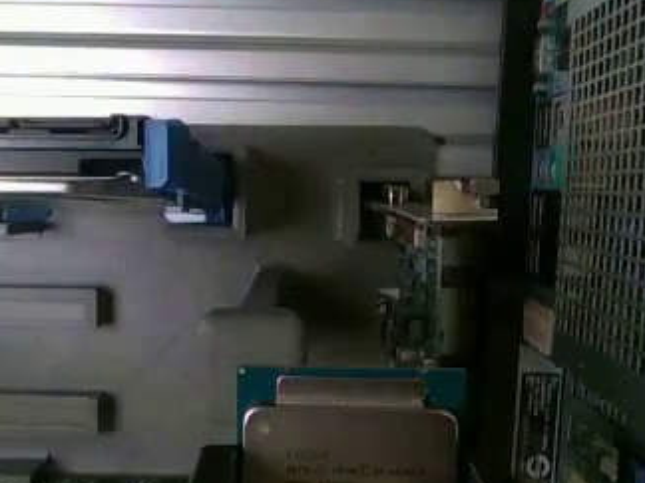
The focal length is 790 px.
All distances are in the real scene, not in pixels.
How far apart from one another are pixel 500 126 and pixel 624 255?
0.351ft

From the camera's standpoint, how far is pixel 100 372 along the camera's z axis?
0.339 meters

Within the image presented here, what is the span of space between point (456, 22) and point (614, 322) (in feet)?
0.525

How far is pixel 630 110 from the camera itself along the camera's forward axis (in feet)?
0.754

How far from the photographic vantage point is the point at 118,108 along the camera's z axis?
339mm

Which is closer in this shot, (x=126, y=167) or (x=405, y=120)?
(x=126, y=167)

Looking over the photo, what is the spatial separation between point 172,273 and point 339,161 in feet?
0.285

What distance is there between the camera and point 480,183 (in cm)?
22.1

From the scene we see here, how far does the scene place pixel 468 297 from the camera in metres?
0.346

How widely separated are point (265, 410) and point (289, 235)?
7.95 inches

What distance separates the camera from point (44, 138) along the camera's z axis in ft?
0.615

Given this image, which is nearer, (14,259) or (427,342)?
(427,342)

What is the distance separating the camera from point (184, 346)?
0.340m

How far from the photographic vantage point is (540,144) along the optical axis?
314 millimetres

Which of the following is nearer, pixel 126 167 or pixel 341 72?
pixel 126 167

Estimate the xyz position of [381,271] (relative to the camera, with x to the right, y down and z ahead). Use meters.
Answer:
(0.025, 0.013, 0.336)

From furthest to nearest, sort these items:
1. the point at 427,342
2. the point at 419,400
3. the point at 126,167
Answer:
the point at 427,342 > the point at 126,167 > the point at 419,400

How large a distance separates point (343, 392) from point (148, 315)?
212 mm

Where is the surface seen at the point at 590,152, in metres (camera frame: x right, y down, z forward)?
(0.087, -0.029, 0.260)

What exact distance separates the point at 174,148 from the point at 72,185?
31mm

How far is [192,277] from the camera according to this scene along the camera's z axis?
1.110 feet

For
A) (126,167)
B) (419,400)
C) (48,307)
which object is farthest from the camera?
(48,307)

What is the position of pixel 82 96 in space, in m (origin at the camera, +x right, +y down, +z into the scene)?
(-0.105, -0.064, 0.338)
